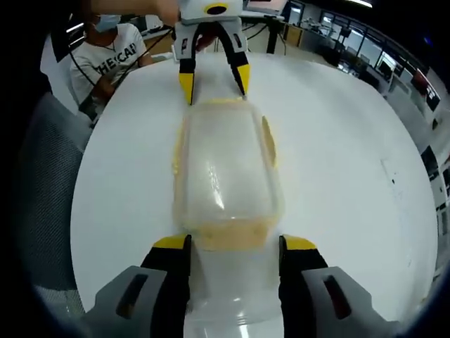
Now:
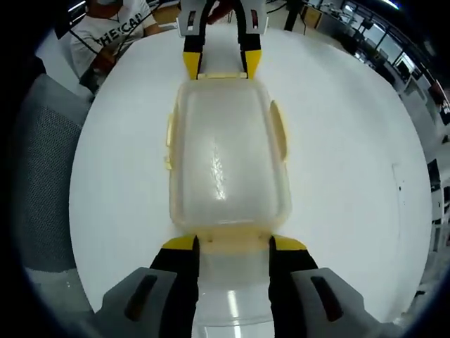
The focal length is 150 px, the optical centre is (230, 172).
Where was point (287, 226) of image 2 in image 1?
[284, 227]
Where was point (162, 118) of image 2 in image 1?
[163, 139]
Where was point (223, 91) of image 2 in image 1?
[216, 113]
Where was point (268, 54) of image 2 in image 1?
[254, 77]
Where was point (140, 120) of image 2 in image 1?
[143, 141]
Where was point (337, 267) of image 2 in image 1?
[343, 264]
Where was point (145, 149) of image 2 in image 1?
[148, 166]
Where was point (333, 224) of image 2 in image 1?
[330, 221]
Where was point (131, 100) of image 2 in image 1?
[134, 123]
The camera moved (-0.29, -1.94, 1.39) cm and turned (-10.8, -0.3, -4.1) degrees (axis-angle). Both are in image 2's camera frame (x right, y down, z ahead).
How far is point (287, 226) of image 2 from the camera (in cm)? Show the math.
Match in image 1: (284, 227)
Lens distortion: too large to triangulate
Depth ≈ 12.8 cm
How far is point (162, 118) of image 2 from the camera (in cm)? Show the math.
Match in image 1: (163, 139)
Lens distortion: too large to triangulate
Depth ≈ 15.7 cm
